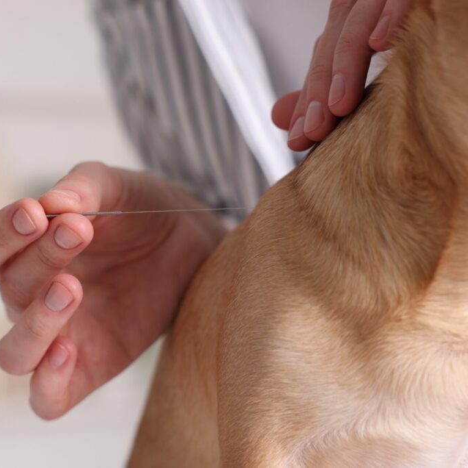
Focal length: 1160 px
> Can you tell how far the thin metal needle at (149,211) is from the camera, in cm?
That's 42.8 centimeters.
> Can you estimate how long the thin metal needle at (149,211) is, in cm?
7.5 centimeters end to end.
